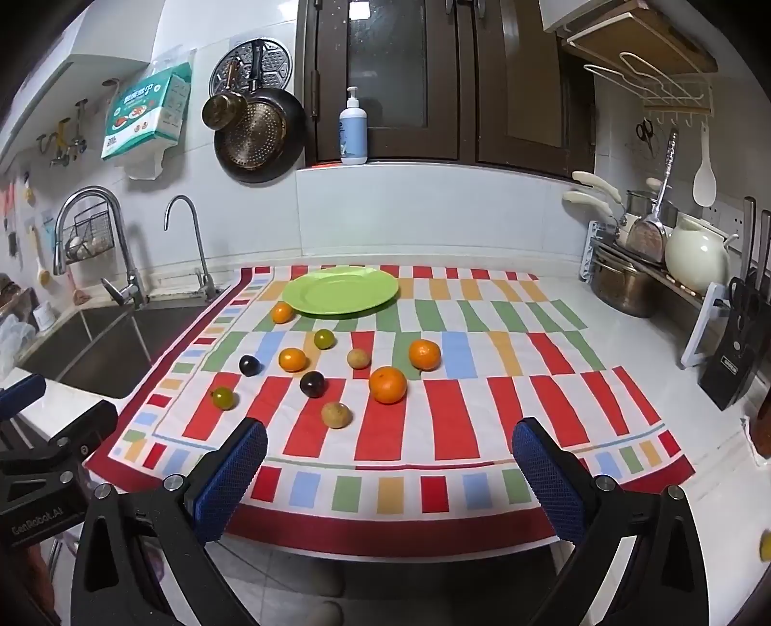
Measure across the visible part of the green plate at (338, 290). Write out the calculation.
Physical size ≈ 22.0 cm
Opposite edges: (282, 297), (397, 282)
Apparent size = √((397 - 282)² + (297 - 282)²) = 116 px
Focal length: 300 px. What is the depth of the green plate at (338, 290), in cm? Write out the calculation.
Depth = focal length · physical size / apparent size = 300 · 22.0 / 116 = 56.9 cm
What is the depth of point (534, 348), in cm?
40.7
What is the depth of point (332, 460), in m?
0.254
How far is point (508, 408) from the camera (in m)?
0.308
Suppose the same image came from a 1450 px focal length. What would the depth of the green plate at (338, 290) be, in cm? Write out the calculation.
Depth = focal length · physical size / apparent size = 1450 · 22.0 / 116 = 275.0 cm
